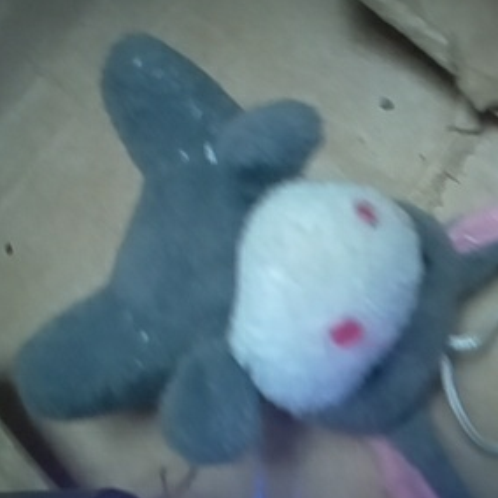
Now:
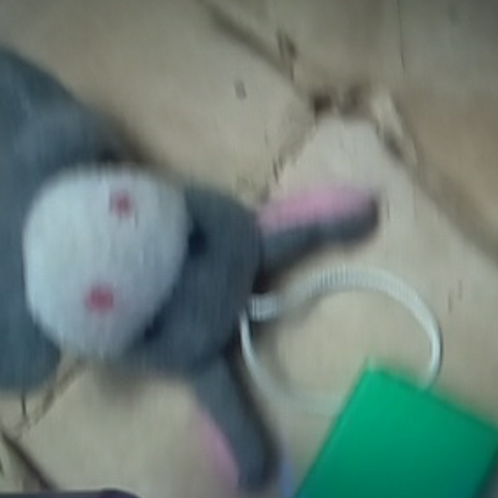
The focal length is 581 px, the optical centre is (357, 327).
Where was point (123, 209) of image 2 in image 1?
[369, 218]
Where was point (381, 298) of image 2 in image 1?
out of view
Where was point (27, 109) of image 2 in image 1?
[197, 111]
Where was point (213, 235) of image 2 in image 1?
[433, 255]
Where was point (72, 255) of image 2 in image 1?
[319, 275]
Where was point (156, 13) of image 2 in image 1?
[284, 22]
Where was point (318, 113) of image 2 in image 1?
[482, 125]
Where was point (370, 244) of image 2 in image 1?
out of view
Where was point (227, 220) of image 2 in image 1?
[437, 237]
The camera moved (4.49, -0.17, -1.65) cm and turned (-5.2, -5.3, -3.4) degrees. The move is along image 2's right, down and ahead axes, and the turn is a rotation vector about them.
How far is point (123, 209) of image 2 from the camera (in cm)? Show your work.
In image 1: (369, 218)
Lens distortion: small
With the camera's turn undone = (369, 218) rotated by (5.2, 5.3, 3.4) degrees = (432, 164)
Shift in x = 432 - 123 = 309 px
Pixels from centre = 432 - 357 = 75 px
Depth = (focal length × move right - pixels from centre × move ahead) / shift = (581 × 4.49 - 75 × (-1.65)) / 309 = (2608.69 - (-123.75)) / 309 = 2732.44 / 309 = 8.8 cm
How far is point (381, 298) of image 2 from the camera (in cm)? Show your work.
In image 1: out of view, so can't triangulate
Estimated depth ≈ 12.0 cm
